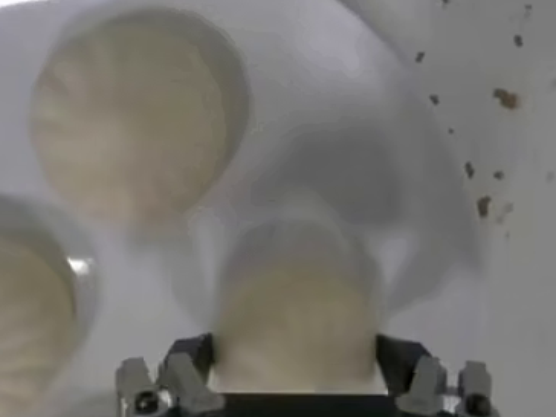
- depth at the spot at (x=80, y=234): 224 millimetres
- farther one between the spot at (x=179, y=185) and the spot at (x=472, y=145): the spot at (x=472, y=145)
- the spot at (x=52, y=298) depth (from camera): 214 millimetres
